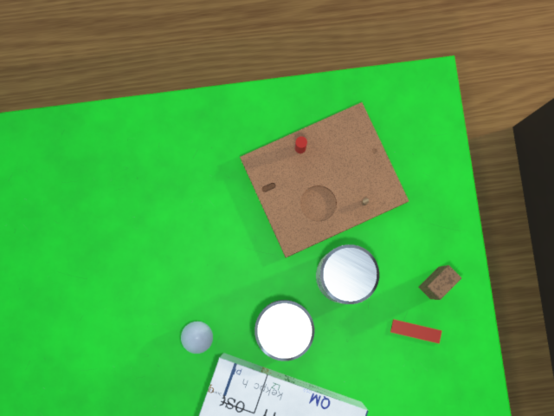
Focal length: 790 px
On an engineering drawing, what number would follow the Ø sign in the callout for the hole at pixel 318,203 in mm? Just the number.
50
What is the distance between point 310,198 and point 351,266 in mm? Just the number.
146
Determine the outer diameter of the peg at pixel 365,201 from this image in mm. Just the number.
8
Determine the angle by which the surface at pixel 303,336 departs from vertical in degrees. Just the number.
90
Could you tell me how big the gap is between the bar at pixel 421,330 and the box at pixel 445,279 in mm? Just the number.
38
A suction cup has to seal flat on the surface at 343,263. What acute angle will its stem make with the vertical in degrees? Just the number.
0
